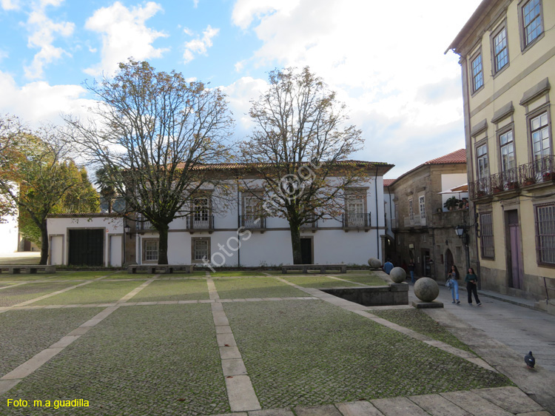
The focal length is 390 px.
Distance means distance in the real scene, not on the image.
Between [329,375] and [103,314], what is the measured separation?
6.15 m

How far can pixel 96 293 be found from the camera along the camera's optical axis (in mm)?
12508

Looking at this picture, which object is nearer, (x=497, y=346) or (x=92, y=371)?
(x=92, y=371)

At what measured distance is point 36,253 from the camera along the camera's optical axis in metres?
47.4

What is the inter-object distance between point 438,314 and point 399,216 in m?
27.9

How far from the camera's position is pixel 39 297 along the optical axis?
11.7 metres

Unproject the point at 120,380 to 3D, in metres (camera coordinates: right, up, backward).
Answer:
(-1.84, -2.03, -4.56)

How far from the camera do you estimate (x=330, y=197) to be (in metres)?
21.7

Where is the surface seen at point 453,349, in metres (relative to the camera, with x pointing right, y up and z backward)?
(2.57, -2.06, -5.64)

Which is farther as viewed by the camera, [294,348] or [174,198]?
[174,198]

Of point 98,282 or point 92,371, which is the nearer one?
point 92,371

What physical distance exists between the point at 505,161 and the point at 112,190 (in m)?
19.8

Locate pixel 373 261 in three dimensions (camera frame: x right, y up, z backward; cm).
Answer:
(562, -315, -2273)

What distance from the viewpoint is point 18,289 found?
546 inches

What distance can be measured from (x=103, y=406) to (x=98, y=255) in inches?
1089

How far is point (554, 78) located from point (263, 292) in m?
11.6

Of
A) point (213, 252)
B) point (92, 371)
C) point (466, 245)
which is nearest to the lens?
point (92, 371)

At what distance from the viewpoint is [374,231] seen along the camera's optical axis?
28109 mm

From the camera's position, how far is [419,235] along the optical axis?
95.5 feet

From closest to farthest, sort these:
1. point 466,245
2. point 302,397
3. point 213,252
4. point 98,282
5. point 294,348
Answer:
1. point 302,397
2. point 294,348
3. point 98,282
4. point 466,245
5. point 213,252

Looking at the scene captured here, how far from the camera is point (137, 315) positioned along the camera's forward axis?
859cm

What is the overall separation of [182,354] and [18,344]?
2.87 metres

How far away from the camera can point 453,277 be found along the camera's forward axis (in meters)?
14.1
